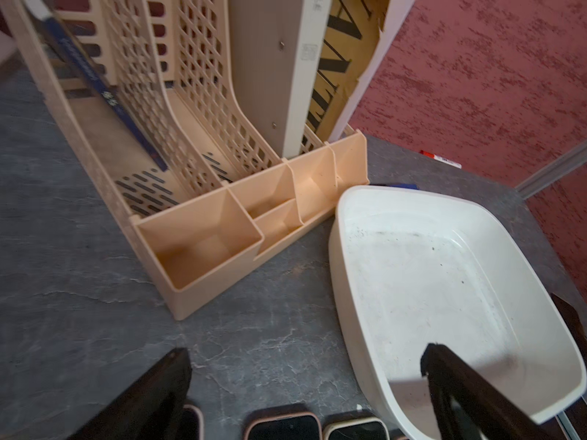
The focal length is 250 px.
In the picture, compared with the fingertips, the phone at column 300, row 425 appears lower.
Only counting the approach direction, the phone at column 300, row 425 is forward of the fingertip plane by 6 centimetres.
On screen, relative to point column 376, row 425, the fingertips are higher.
